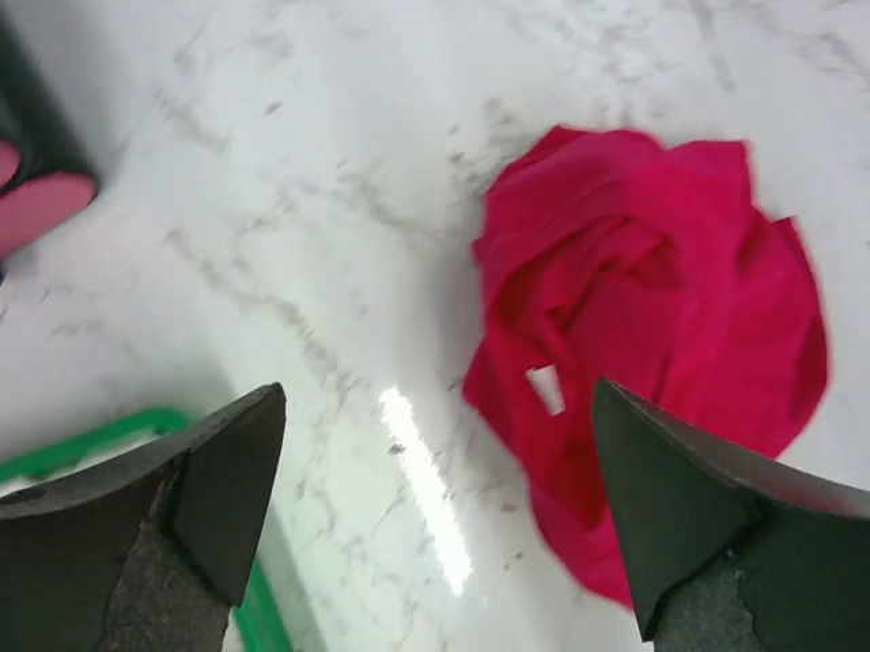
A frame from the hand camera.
* **fingertips → the red cloth @ x=635, y=270 (cm):** 16.4
* **distance, fingertips to the green tray @ x=258, y=618 (cm):** 26.6
